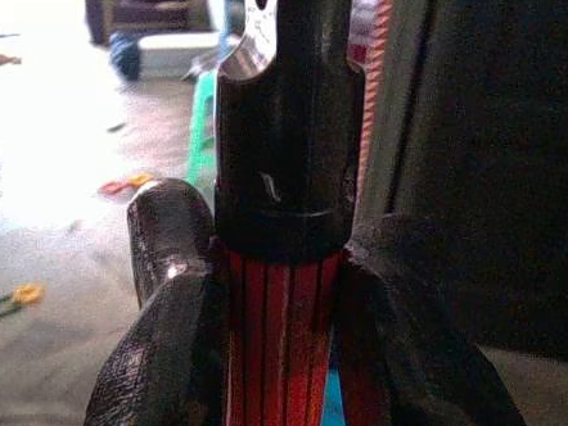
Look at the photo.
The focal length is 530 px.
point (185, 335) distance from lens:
65 mm
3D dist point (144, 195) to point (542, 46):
1007 mm
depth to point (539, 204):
1056 mm
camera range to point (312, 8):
68 mm
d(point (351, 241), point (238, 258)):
20 mm
